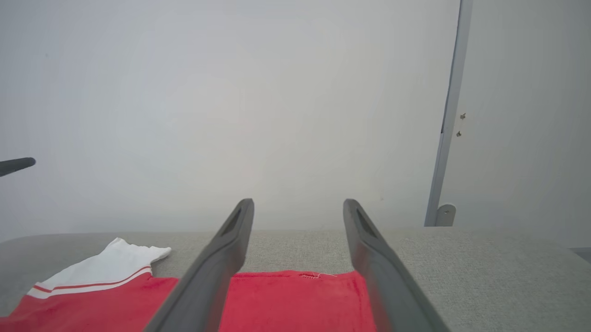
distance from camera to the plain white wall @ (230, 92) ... 42.4cm
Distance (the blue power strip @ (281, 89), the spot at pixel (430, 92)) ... Not in this picture
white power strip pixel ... No white power strip in this image
